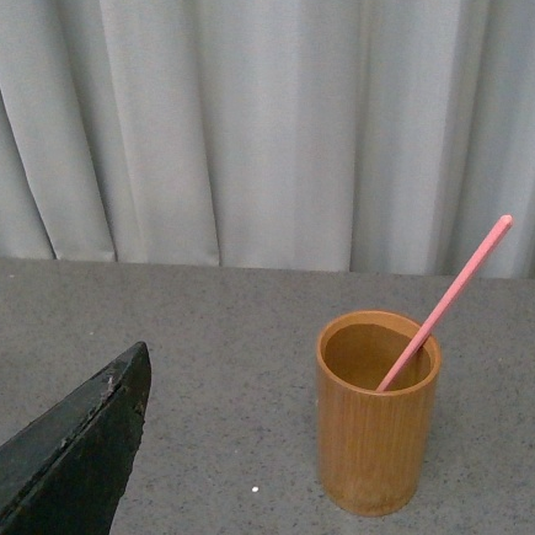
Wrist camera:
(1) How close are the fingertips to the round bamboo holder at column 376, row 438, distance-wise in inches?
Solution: Approximately 9.4 inches
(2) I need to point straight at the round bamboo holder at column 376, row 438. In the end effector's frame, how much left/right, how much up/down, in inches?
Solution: 1.6 inches right, then 7.6 inches down
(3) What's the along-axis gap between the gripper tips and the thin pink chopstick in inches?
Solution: Approximately 7.0 inches
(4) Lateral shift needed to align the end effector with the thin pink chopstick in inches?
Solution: 3.4 inches right
